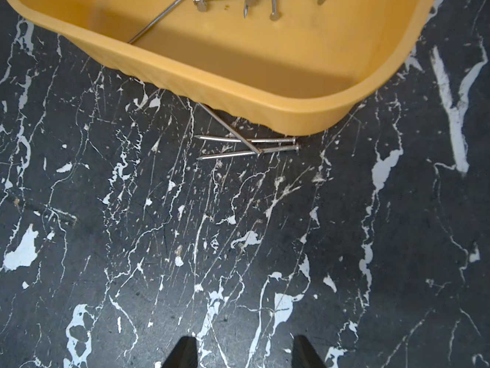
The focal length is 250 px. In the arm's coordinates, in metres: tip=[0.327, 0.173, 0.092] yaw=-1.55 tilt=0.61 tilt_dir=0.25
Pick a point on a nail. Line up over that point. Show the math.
Nail: at (141, 33)
Where the gripper would land: (263, 299)
Gap right in the picture ≈ -0.096 m
Gap up in the picture ≈ 0.192 m
Picture right, in the arm's axes = (cos(yaw), sin(yaw)) = (cos(-1.55), sin(-1.55)) = (0.021, -1.000)
Picture up, in the arm's axes = (-sin(yaw), cos(yaw)) = (1.000, 0.021)
Move = gap right * picture right + gap up * picture up = -0.096 * (0.021, -1.000) + 0.192 * (1.000, 0.021) = (0.190, 0.100) m
New position = tip + move = (0.327, 0.173) + (0.190, 0.100) = (0.517, 0.273) m
Length of the move = sqrt(0.190^2 + 0.100^2) = 0.215 m
Lined up before the move (within 0.02 m)? 0.215 >= 0.02, so no
